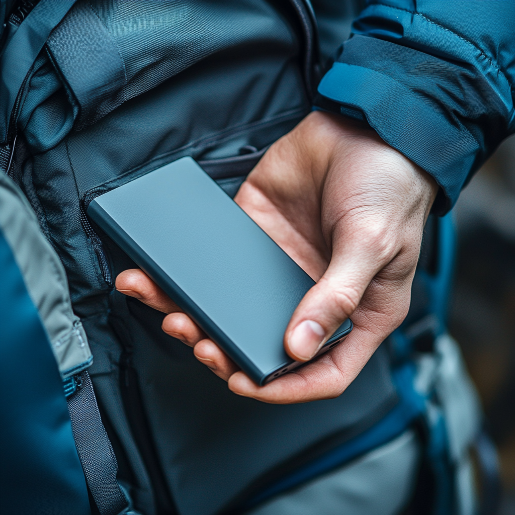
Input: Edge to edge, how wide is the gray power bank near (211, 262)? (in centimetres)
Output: 5.9
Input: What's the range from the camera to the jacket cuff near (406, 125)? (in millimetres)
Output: 376
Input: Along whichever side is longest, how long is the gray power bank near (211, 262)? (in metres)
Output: 0.136
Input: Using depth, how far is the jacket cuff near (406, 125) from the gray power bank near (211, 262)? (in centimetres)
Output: 13.2
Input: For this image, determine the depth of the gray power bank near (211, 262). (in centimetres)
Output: 36.4
